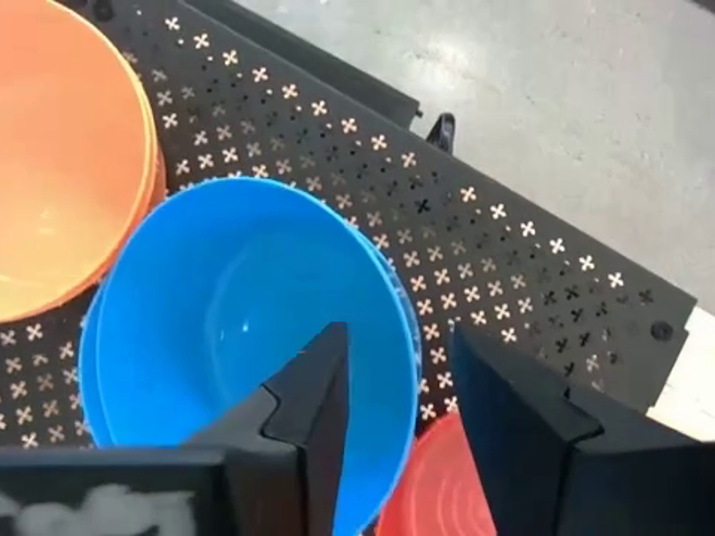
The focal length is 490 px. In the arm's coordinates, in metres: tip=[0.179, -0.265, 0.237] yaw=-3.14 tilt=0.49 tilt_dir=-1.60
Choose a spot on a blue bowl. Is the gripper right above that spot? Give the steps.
Blue bowl: at (246, 267)
Where the gripper would land: (393, 343)
Gap right in the image ≈ -0.056 m
Gap up in the image ≈ 0.029 m
Image right, in the arm's axes = (cos(yaw), sin(yaw)) = (cos(-3.14), sin(-3.14)) = (-1.000, -0.002)
Image up, in the arm's axes = (-sin(yaw), cos(yaw)) = (0.002, -1.000)
Move = gap right * image right + gap up * image up = -0.056 * (-1.000, -0.002) + 0.029 * (0.002, -1.000) = (0.056, -0.029) m
Goal = tip + move = (0.179, -0.265) + (0.056, -0.029) = (0.235, -0.294) m
Distance to move = sqrt(0.056^2 + (-0.029)^2) = 0.063 m
Lined up (within 0.02 m)? 0.063 >= 0.02, so no
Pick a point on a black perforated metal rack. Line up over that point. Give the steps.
Black perforated metal rack: at (502, 268)
Where the gripper would land: (393, 343)
Gap right in the image ≈ 0.054 m
Gap up in the image ≈ 0.033 m
Image right, in the arm's axes = (cos(yaw), sin(yaw)) = (cos(-3.14), sin(-3.14)) = (-1.000, -0.002)
Image up, in the arm's axes = (-sin(yaw), cos(yaw)) = (0.002, -1.000)
Move = gap right * image right + gap up * image up = 0.054 * (-1.000, -0.002) + 0.033 * (0.002, -1.000) = (-0.054, -0.033) m
Goal = tip + move = (0.179, -0.265) + (-0.054, -0.033) = (0.125, -0.298) m
Distance to move = sqrt((-0.054)^2 + (-0.033)^2) = 0.063 m
Lined up before the move (within 0.02 m)? 0.063 >= 0.02, so no
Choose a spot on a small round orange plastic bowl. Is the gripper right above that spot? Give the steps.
Small round orange plastic bowl: at (26, 163)
Where the gripper would land: (393, 343)
Gap right in the image ≈ -0.153 m
Gap up in the image ≈ 0.074 m
Image right, in the arm's axes = (cos(yaw), sin(yaw)) = (cos(-3.14), sin(-3.14)) = (-1.000, -0.002)
Image up, in the arm's axes = (-sin(yaw), cos(yaw)) = (0.002, -1.000)
Move = gap right * image right + gap up * image up = -0.153 * (-1.000, -0.002) + 0.074 * (0.002, -1.000) = (0.153, -0.074) m
Goal = tip + move = (0.179, -0.265) + (0.153, -0.074) = (0.332, -0.339) m
Distance to move = sqrt(0.153^2 + (-0.074)^2) = 0.170 m
Lined up (within 0.02 m)? 0.170 >= 0.02, so no
